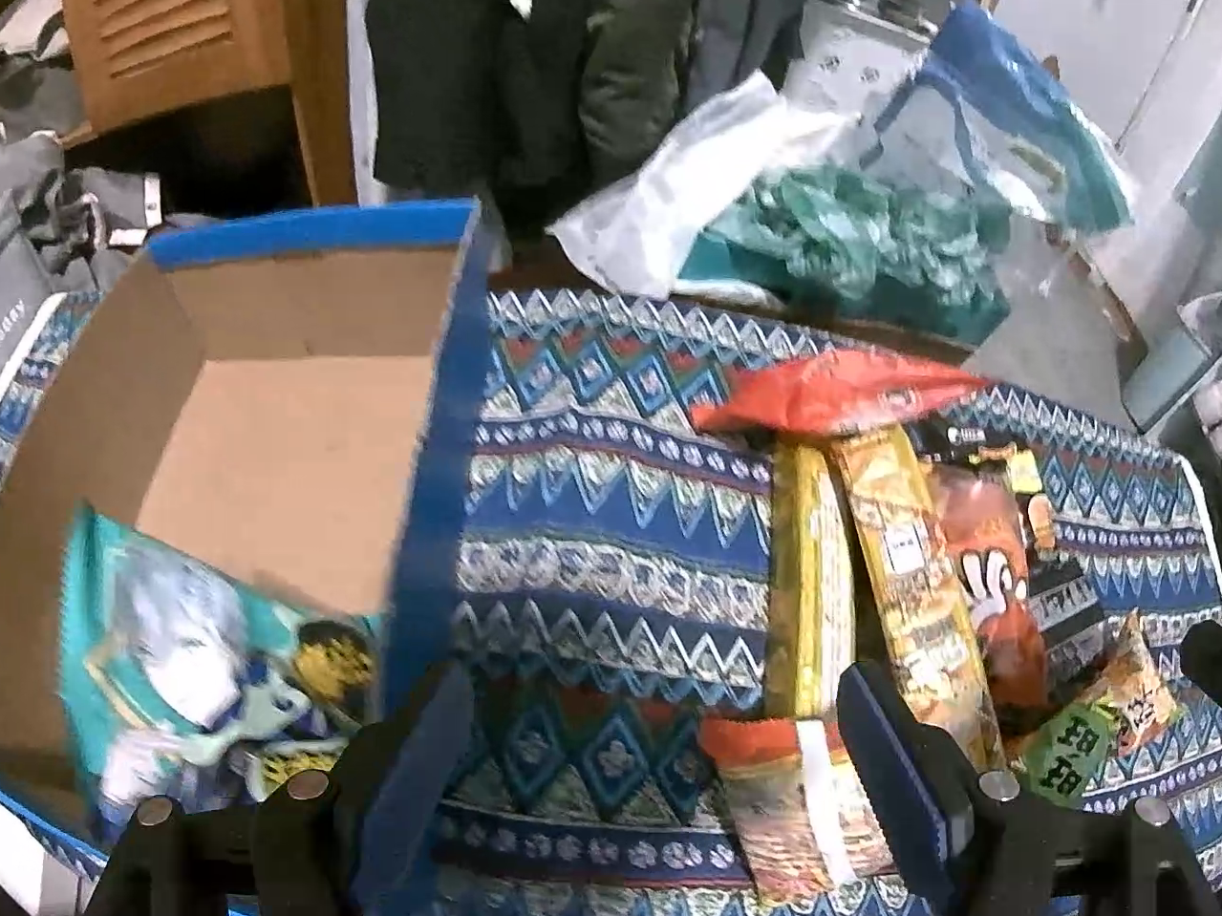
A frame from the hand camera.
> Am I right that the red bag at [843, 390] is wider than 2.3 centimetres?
yes
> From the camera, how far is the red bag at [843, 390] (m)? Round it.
0.28 metres
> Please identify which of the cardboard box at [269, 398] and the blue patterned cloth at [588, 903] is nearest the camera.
the blue patterned cloth
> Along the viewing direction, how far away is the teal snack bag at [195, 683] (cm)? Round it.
13 centimetres
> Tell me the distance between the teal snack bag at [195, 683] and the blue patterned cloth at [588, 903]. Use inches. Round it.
7 inches
